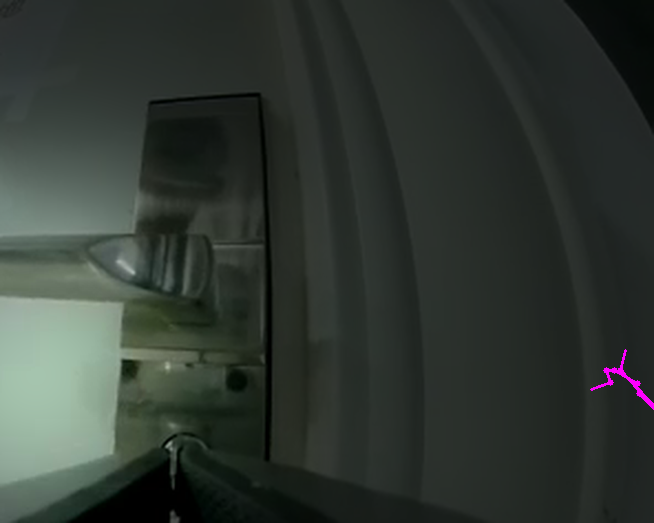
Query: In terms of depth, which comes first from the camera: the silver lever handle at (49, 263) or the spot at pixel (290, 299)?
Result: Of the silver lever handle at (49, 263) and the spot at pixel (290, 299), the camera is closer to the silver lever handle at (49, 263).
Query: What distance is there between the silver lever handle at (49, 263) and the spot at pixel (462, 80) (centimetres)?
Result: The spot at pixel (462, 80) lies at a distance from the silver lever handle at (49, 263) of about 19.0 centimetres.
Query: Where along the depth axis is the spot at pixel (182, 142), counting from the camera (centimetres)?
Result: The spot at pixel (182, 142) lies at roughly 16.8 centimetres from the camera.
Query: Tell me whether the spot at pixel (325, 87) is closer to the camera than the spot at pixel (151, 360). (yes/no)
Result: No
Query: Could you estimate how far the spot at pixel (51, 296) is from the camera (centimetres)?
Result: The distance from the camera to the spot at pixel (51, 296) is 8.1 centimetres.
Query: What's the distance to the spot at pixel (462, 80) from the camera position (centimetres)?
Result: In camera coordinates, the spot at pixel (462, 80) has a depth of 15.9 centimetres.
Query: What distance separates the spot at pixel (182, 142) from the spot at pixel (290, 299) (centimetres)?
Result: Measured point to point, the spot at pixel (182, 142) and the spot at pixel (290, 299) are 10.4 centimetres apart.
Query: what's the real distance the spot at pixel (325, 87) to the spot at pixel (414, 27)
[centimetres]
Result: The distance separating the spot at pixel (325, 87) and the spot at pixel (414, 27) is roughly 6.5 centimetres.
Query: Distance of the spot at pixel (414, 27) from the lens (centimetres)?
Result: The range from the camera to the spot at pixel (414, 27) is 17.4 centimetres.
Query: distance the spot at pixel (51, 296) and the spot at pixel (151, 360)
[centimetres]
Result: From the spot at pixel (51, 296) to the spot at pixel (151, 360) it is 5.3 centimetres.
